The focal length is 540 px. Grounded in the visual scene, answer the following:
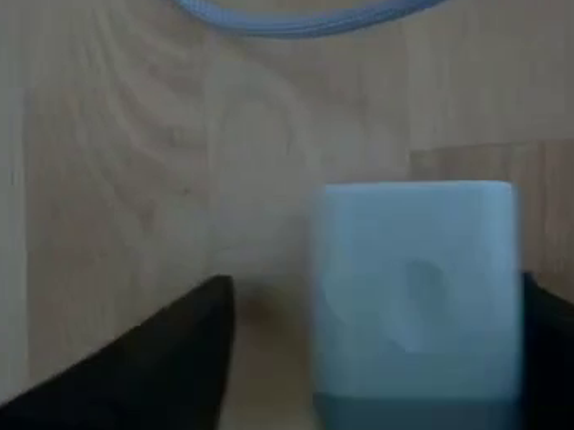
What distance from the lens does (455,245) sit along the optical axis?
82 millimetres

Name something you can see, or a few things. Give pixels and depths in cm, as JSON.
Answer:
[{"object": "small white cube adapter", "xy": [416, 308], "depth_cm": 8.3}]

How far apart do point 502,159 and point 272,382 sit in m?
0.066

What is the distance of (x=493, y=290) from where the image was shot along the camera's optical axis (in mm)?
81

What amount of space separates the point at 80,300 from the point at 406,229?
76 mm

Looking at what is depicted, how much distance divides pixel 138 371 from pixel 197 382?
0.017m

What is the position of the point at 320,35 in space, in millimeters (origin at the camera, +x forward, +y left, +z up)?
(112, -7, 38)

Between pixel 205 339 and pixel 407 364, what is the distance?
31mm

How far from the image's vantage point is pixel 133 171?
119mm

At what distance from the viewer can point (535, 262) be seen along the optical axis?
105 mm

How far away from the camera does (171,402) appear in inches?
2.76

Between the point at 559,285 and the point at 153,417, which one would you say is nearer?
the point at 153,417

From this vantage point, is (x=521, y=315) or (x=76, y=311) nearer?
(x=521, y=315)

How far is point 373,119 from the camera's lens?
0.364 ft

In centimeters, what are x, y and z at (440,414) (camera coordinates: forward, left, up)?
(8.2, -2.4, -3.0)

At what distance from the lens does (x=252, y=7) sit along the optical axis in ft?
0.380

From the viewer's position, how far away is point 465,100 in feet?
0.354
